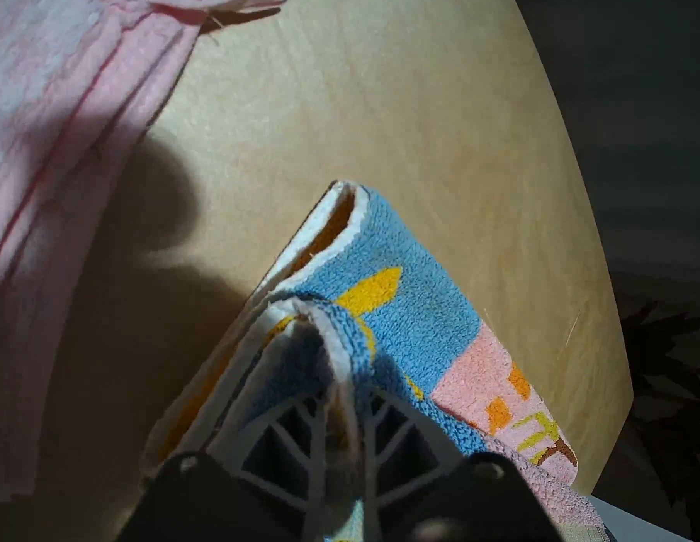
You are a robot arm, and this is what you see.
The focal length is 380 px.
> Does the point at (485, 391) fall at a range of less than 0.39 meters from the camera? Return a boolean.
true
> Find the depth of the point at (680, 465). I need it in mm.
Looks like 784 millimeters.
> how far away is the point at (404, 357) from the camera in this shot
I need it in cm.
Estimated at 17.2 centimeters.
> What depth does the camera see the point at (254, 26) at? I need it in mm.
Around 118 millimeters.
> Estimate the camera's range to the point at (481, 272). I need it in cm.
21.3 centimeters, roughly.
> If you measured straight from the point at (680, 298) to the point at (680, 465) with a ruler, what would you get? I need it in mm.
Estimated: 450 millimeters.
